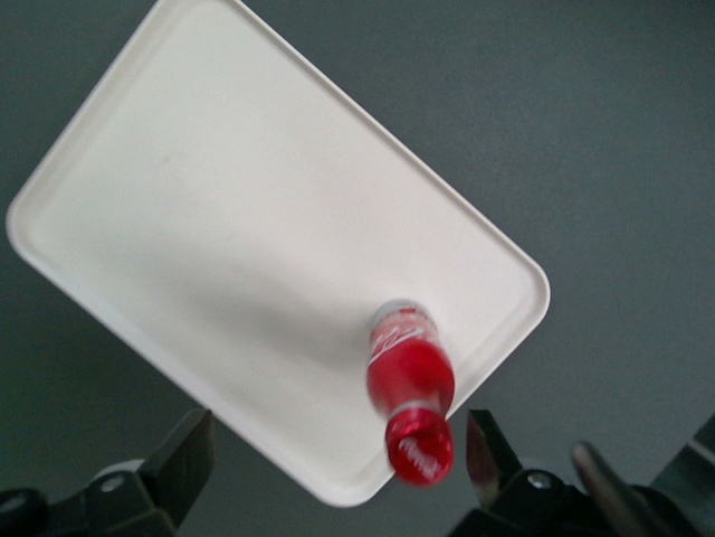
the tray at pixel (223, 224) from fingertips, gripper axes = Left: 9.9 cm / up: 6.5 cm / forward: 18.8 cm.
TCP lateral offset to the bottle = Right: 3.2 cm.
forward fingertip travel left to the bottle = 5.1 cm.
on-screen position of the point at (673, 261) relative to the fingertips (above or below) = Above.
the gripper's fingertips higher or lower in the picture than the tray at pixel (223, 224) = Lower.
